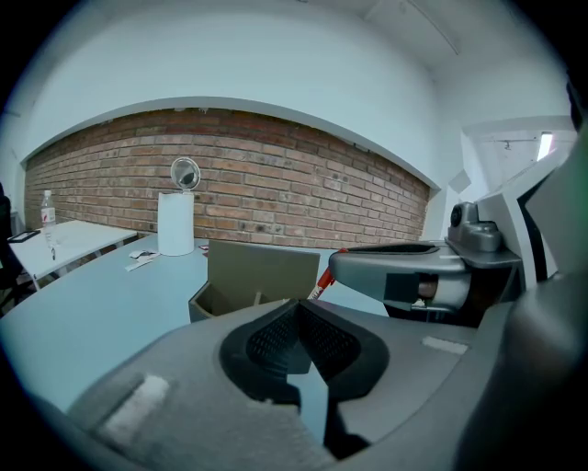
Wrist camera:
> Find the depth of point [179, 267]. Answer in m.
About 0.336 m
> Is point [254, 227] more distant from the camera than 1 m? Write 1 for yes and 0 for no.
0
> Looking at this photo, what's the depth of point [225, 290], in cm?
About 17.2 cm
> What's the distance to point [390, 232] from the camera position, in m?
About 0.945 m
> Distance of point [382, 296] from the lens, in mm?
About 81 mm
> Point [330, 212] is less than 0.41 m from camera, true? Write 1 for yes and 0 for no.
0
